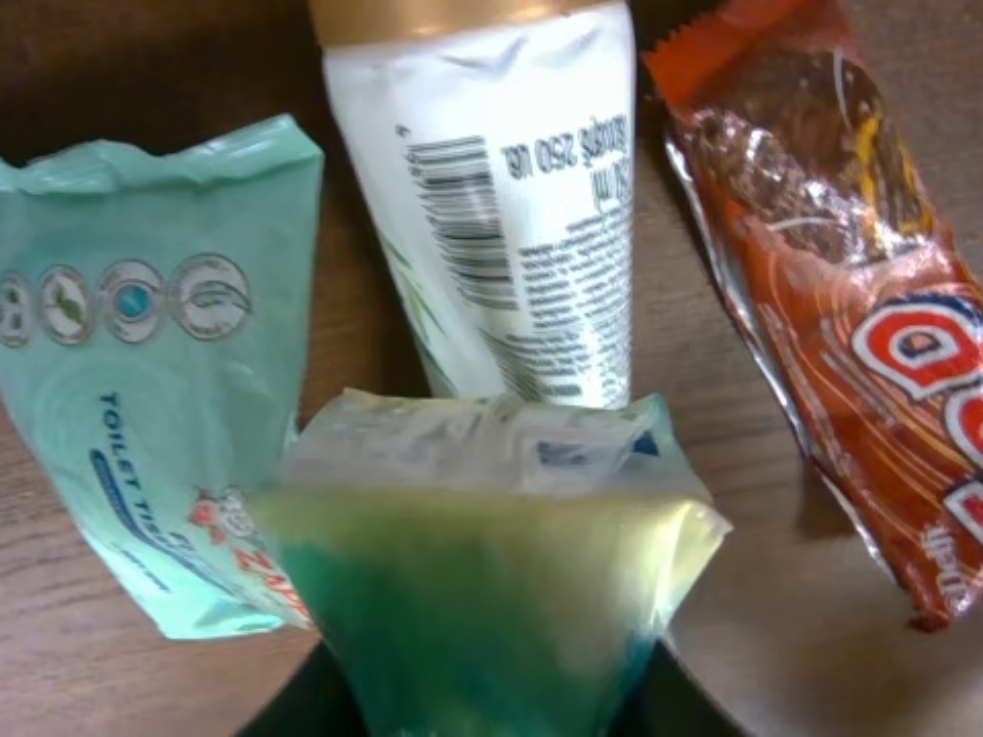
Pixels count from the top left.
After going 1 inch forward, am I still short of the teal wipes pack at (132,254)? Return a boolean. True
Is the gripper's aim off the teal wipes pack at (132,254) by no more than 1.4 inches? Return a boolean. False
